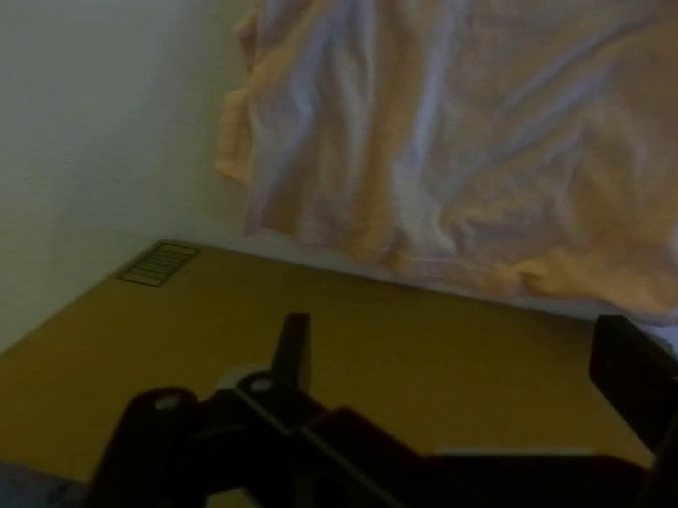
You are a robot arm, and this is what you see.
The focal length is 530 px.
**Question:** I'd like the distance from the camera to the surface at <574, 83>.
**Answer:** About 37.2 centimetres.

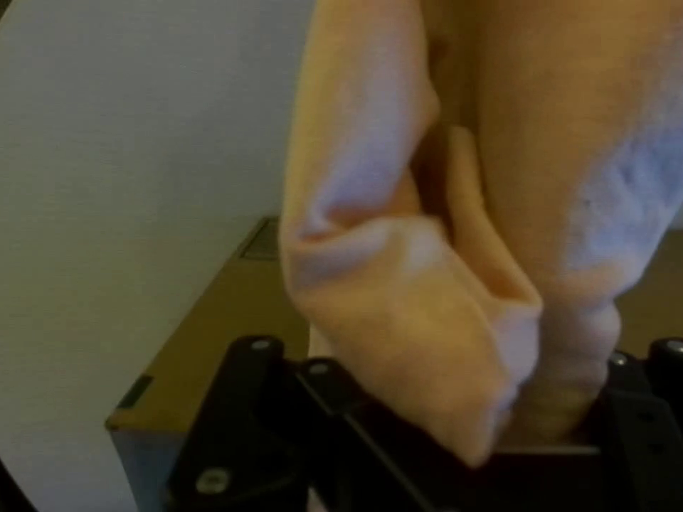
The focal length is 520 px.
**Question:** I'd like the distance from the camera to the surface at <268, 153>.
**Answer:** About 47.0 centimetres.

